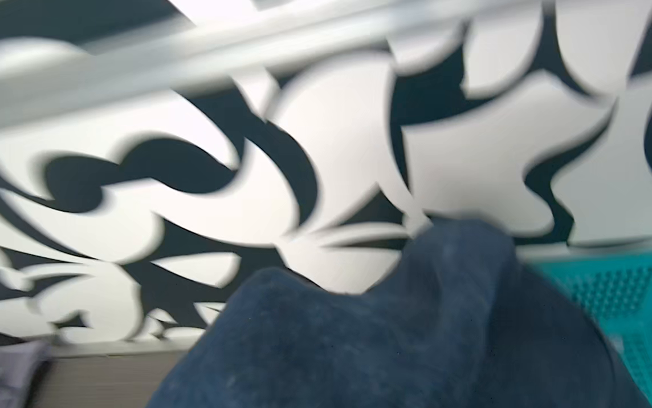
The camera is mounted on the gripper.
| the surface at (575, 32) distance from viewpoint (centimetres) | 27.0 |
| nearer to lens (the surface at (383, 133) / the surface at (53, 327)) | surface at (383, 133) |
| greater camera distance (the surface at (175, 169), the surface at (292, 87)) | surface at (175, 169) |
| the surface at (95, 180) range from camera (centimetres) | 41.7 |
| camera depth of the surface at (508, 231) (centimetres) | 41.2 |
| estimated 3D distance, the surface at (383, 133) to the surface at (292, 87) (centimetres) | 8.6 |
